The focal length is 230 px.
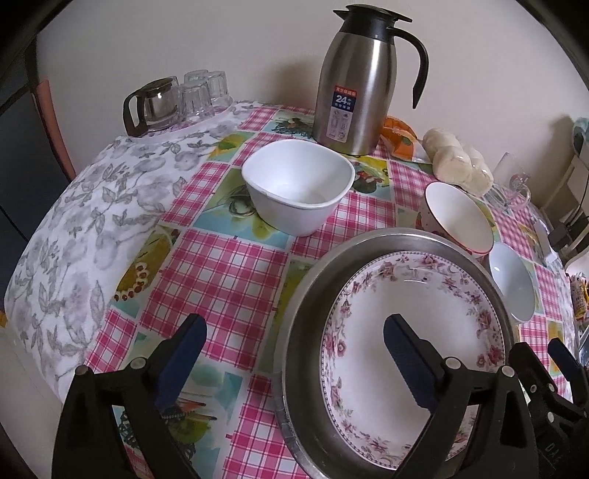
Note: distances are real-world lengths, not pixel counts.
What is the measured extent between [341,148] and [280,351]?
338 mm

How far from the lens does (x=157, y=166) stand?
0.309 metres

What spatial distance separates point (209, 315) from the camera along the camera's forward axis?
192 mm

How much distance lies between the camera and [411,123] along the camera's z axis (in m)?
0.435

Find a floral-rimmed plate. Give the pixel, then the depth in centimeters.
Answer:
[449,313], 17.3 centimeters

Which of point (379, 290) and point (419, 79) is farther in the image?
point (419, 79)

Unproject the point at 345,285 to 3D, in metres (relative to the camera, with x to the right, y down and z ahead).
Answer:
(0.037, 0.022, 0.156)

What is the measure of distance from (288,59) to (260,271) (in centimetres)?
49.8

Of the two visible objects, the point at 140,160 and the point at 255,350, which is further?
the point at 140,160

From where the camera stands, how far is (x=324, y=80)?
279 millimetres

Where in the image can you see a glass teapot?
(155, 103)

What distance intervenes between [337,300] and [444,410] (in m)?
0.107

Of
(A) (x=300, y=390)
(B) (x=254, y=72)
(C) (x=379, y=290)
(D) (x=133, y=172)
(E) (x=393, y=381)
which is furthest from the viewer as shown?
(B) (x=254, y=72)

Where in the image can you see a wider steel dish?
(306, 332)

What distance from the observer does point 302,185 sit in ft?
0.919

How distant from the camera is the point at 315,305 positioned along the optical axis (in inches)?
5.80

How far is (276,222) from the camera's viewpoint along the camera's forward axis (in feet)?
0.770

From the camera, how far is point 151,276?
0.206m

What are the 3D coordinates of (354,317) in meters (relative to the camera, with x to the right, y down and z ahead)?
(0.047, 0.049, 0.164)

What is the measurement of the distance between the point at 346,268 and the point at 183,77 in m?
0.640
